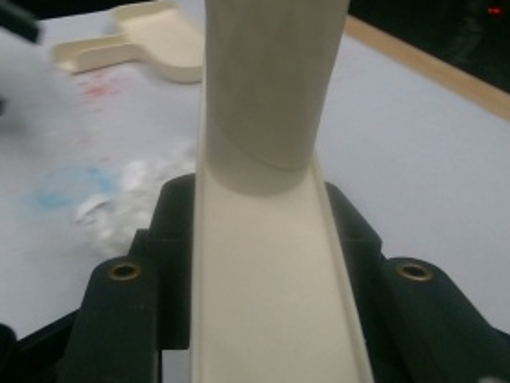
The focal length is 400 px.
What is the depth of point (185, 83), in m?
0.398
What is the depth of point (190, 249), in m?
0.082
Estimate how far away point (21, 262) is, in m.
0.241
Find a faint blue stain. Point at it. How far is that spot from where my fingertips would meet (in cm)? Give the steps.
Where the fingertips would meet: at (246, 220), depth ≈ 11.2 cm
Faint blue stain: at (70, 183), depth ≈ 29.1 cm
Forward = object depth - fingertip depth = 29.1 - 11.2 = 17.9 cm
Right of the fingertips ≈ -11.3 cm
Down from the fingertips ≈ -1.6 cm
Distance = sqrt(forward^2 + right^2 + down^2) = sqrt(17.9^2 + (-11.3)^2 + (-1.6)^2) = 21.2 cm
